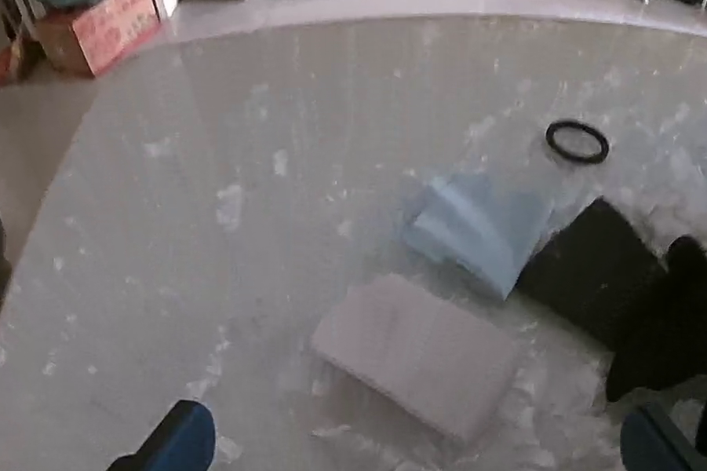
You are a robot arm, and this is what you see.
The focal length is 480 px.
need width of the light blue cloth at pixel 469,223
Answer in a sentence.
=> I'd estimate 72mm.
depth from camera for the light blue cloth at pixel 469,223
Answer in a sentence.
=> The camera is 276mm from the light blue cloth at pixel 469,223.
Determine the distance from the white foam block at pixel 421,351 to the light blue cloth at pixel 469,223. Tell me briefly.
=> Roughly 82mm.
What's the physical length of the white foam block? Answer in a sentence.
=> It's about 95mm long.
depth from camera for the white foam block
Tell me briefly.
=> Estimated at 237mm.
